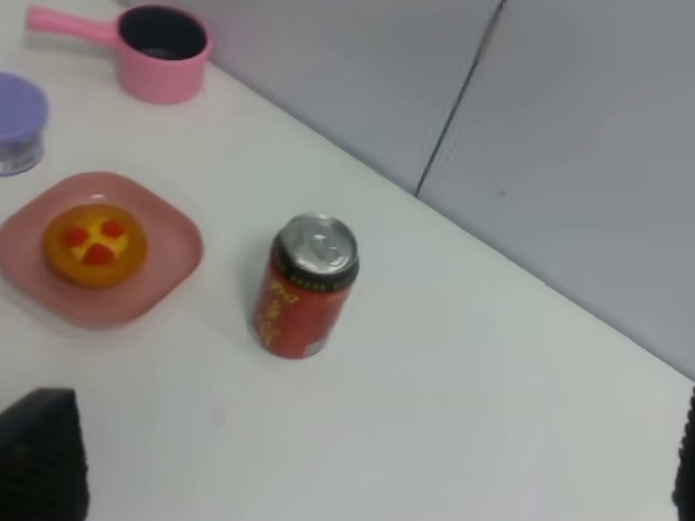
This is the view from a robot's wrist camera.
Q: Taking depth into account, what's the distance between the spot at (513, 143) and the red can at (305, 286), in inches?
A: 9.6 inches.
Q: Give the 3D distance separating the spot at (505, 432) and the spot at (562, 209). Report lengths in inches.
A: 7.8 inches.
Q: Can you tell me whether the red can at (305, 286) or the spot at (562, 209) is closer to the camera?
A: The red can at (305, 286).
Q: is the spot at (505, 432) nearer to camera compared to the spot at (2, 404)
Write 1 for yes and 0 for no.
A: 0
